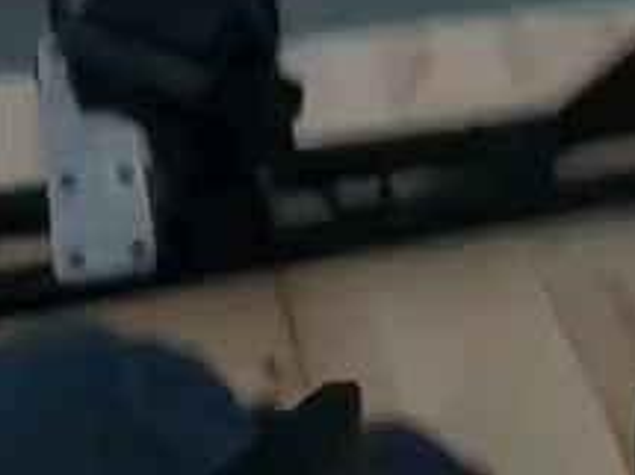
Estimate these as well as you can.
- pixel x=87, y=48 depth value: 409 mm
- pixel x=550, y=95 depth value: 601 mm
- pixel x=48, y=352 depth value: 330 mm
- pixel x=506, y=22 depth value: 650 mm
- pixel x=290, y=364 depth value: 477 mm
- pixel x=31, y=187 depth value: 532 mm
